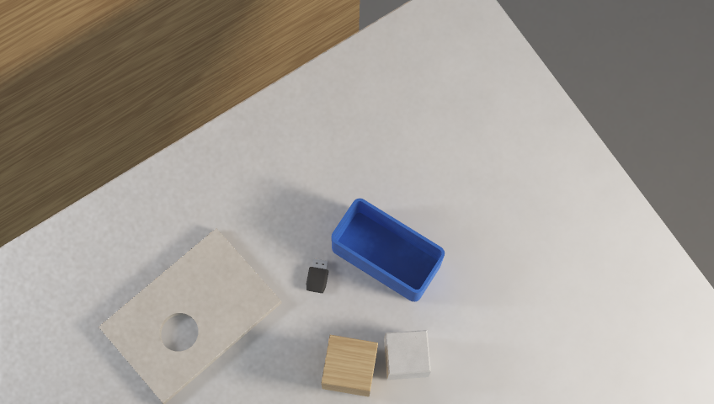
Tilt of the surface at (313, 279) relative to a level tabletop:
2 degrees
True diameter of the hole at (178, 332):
3.8 centimetres
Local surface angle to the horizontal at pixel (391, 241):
0 degrees
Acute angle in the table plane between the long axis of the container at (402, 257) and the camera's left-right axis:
33 degrees
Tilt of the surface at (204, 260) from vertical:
90 degrees
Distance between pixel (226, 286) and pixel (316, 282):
8.8 centimetres
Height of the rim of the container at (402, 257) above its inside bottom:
4.2 centimetres
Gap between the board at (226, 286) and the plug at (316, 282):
2.7 centimetres
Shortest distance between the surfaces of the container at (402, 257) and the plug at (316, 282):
1.2 centimetres
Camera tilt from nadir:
16 degrees
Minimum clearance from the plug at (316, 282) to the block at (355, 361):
4.8 centimetres
